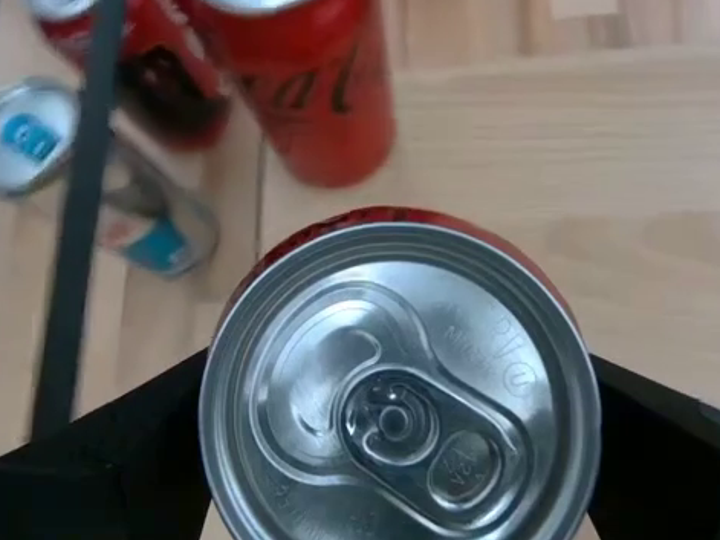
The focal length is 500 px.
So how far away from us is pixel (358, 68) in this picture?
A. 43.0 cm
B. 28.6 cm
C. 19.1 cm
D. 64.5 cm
C

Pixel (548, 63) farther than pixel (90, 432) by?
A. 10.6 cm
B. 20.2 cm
B

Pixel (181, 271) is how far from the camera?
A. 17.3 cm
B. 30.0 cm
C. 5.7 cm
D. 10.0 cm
B

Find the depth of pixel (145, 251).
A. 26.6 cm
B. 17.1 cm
A

